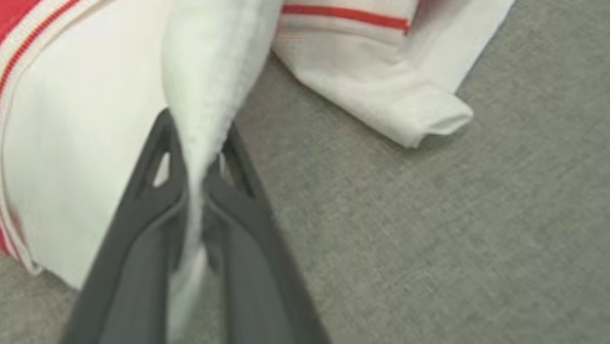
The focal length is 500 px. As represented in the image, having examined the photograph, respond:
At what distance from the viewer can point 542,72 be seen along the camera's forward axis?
0.20 metres

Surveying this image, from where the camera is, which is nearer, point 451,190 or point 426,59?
point 451,190

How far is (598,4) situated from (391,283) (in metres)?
0.14

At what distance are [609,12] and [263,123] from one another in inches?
5.51

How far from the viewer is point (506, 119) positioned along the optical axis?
0.19m

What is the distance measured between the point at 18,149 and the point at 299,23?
11.2 cm

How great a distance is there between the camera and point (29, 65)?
0.11 meters

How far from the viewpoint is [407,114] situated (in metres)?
0.17

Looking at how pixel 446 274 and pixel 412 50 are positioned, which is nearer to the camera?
pixel 446 274

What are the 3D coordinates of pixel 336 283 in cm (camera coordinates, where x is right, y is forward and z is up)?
(0.8, 15.6, -3.2)

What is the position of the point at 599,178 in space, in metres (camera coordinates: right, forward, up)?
(0.087, 0.178, -0.001)

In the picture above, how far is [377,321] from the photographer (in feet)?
0.50

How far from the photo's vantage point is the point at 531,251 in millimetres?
165

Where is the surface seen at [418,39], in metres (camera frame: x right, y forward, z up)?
(0.042, 0.201, 0.051)

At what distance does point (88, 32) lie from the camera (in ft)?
0.37

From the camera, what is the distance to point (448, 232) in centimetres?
16.6

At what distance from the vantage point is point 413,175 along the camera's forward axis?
0.17m

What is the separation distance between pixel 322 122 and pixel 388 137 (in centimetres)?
2.2

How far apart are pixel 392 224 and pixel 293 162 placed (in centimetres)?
3.6

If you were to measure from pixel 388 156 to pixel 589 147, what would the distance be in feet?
0.20
